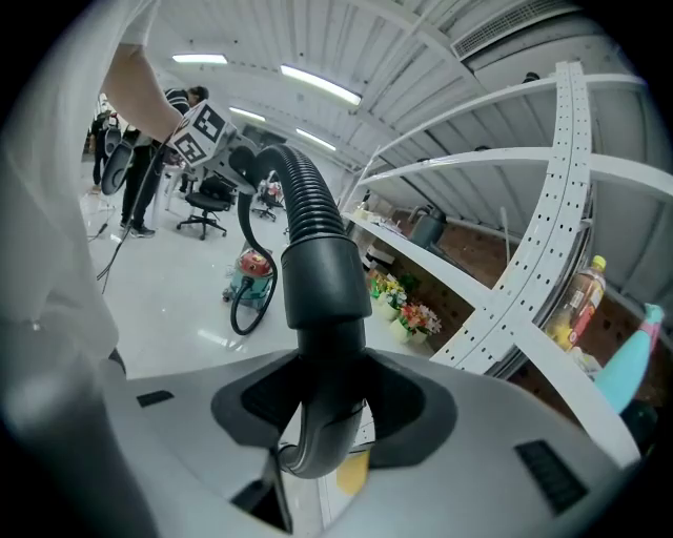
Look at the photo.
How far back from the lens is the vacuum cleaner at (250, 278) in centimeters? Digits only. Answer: 108.2
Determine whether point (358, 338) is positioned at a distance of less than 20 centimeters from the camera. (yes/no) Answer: yes
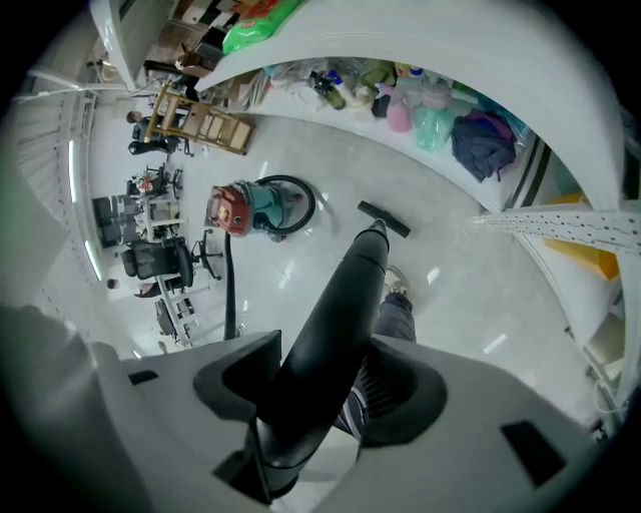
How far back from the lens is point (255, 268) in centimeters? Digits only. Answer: 132.9
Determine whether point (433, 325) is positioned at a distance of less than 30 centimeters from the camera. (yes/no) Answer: no
